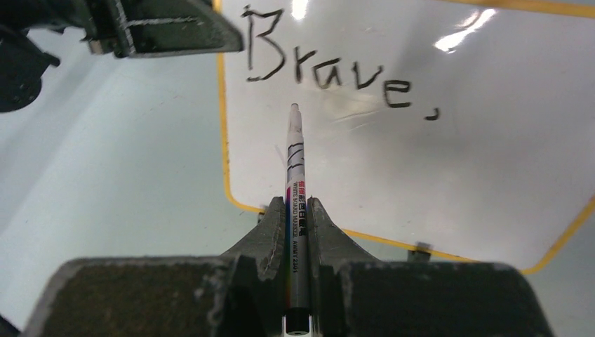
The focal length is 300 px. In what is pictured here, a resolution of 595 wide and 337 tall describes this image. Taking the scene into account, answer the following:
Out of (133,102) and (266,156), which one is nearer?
(266,156)

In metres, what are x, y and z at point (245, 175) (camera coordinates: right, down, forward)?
(-0.051, 0.005, 0.284)

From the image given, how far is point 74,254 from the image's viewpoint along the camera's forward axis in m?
0.338

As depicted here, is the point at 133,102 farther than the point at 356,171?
Yes

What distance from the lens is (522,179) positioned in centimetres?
21.7

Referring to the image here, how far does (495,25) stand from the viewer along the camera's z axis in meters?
0.173

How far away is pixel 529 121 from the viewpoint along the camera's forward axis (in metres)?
0.196

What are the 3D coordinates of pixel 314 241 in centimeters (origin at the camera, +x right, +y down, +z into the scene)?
(0.4, 2.1, 9.0)

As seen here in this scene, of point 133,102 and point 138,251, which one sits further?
point 133,102

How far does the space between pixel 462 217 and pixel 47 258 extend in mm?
436

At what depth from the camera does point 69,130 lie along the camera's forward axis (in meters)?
0.387

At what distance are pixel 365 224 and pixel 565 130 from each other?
6.25 inches

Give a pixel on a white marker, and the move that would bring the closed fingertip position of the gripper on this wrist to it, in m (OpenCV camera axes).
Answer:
(292, 175), offset (-0.003, -0.014, -0.007)

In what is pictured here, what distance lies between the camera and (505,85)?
0.188m

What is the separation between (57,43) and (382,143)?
489mm

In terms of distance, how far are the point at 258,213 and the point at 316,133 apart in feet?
0.409

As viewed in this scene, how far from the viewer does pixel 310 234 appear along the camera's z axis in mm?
98

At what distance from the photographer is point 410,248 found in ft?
0.917
